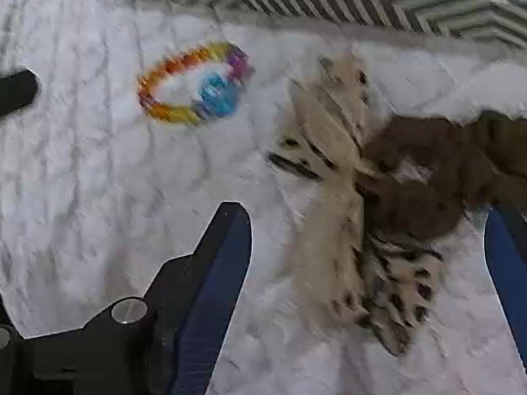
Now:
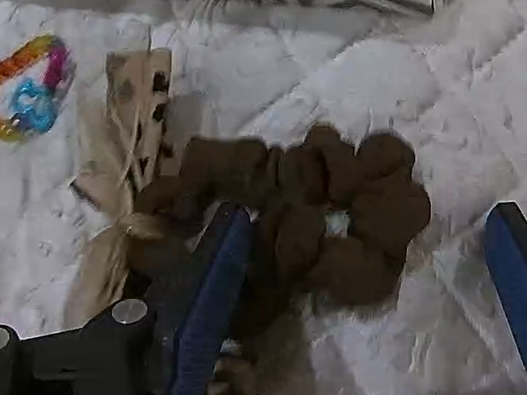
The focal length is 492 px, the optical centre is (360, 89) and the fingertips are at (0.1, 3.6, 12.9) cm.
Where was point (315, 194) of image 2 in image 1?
[488, 150]
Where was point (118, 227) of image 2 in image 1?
[349, 169]
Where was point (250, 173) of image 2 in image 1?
[442, 138]
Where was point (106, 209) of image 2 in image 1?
[334, 159]
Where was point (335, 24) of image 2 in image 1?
[477, 50]
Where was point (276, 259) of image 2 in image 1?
[463, 187]
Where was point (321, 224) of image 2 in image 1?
[490, 168]
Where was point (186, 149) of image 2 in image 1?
[386, 123]
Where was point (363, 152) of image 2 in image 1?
[515, 124]
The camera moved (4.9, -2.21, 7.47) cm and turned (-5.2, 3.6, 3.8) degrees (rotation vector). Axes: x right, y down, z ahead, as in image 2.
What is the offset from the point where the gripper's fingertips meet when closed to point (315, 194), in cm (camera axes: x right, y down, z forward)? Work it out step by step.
Match in image 1: (488, 150)
Lens distortion: small
Without the rotation = (488, 150) rotated by (5.2, -3.6, -3.8) degrees = (457, 97)
Shift in x = 457 - 315 = 142 px
Pixels from centre = 457 - 360 = 97 px
Depth = (focal length * move right - pixels from centre * move ahead) / shift = (492 * 4.9 - 97 * 7.47) / 142 = (2410.8 - 724.59) / 142 = 1686.21 / 142 = 11.9 cm
Right of the camera = (x - centre x) * depth / focal length = (315 - 360) * 11.9 / 492 = -1.1 cm
Down from the camera = (y - centre y) * depth / focal length = (194 - 89) * 11.9 / 492 = 2.5 cm
From the fingertips = (right, down, depth) - fingertips = (-1.1, 2.5, 11.9) - (0.1, 3.6, 12.9) = (-1.2, -1.1, -1.0) cm
Between the fingers? maybe
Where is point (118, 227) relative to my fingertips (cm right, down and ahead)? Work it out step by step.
Match in image 1: (349, 169)
Lens distortion: too large to triangulate
Depth ~ 11.4 cm
Right of the camera ~ -6.3 cm
Down from the camera ~ 3.6 cm
From the fingertips = (right, down, depth) - fingertips = (-6.3, 3.6, 11.4) - (0.1, 3.6, 12.9) = (-6.4, 0.0, -1.5) cm
Between the fingers? no
